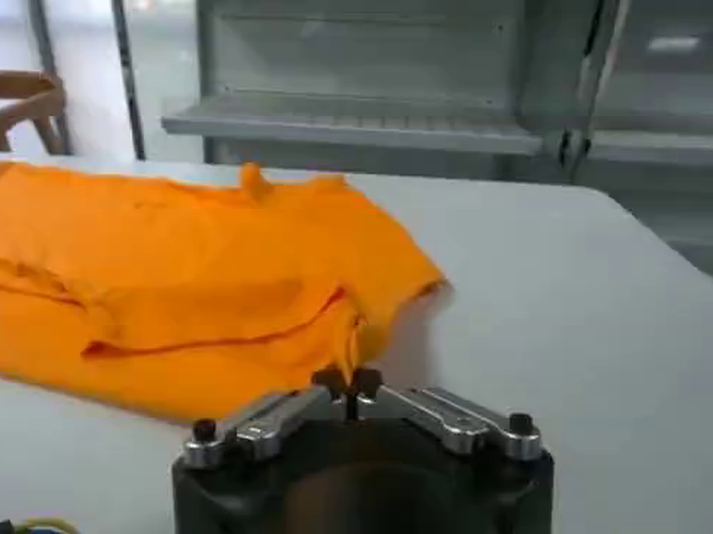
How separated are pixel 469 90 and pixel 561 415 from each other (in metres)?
1.319

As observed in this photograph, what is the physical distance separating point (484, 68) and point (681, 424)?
131.3 centimetres

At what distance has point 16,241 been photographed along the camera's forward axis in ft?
1.306

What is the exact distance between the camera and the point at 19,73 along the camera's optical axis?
1.571 metres

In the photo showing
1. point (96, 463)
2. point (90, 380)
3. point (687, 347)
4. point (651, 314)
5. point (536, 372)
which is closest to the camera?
point (96, 463)

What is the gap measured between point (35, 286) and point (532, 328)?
13.88 inches

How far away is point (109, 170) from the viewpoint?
592 millimetres

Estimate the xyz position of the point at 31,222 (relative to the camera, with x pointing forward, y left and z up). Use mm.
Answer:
(436, 306, 42)

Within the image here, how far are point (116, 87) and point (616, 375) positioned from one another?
1.899m

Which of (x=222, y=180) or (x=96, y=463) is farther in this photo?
(x=222, y=180)

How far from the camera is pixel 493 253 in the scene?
0.431 meters

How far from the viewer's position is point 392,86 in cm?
142.8

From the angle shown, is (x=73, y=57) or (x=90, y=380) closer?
(x=90, y=380)

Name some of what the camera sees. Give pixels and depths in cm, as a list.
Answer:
- cloth (227, 314): 31.4 cm

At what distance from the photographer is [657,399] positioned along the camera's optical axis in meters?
0.275

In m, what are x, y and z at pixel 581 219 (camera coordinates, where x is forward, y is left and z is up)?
(0.517, -0.236, 0.049)

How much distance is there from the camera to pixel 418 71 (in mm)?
1403

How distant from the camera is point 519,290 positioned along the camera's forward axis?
0.375 m
